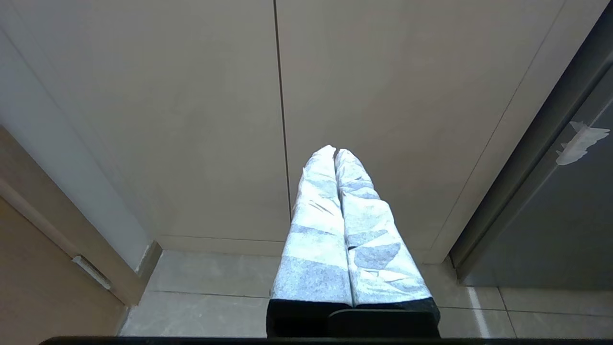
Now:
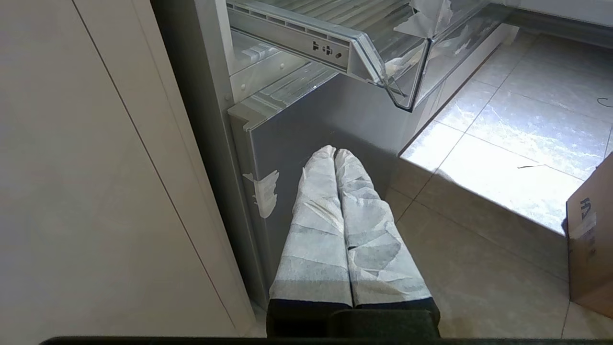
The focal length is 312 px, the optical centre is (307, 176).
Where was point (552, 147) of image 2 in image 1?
out of view
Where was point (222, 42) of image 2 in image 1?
out of view
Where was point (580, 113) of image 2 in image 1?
out of view
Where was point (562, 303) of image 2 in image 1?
out of view
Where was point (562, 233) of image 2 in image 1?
out of view
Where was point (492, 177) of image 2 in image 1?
out of view
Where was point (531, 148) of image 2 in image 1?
out of view
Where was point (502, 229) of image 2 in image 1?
out of view
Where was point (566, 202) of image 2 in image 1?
out of view
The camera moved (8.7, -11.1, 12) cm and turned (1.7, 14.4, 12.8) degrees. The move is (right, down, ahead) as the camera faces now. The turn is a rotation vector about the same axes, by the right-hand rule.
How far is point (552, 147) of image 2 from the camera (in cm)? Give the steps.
In image 1: out of view, so can't triangulate
Depth ≈ 142.3 cm
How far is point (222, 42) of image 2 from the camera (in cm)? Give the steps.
In image 1: out of view, so can't triangulate
Depth ≈ 38.6 cm
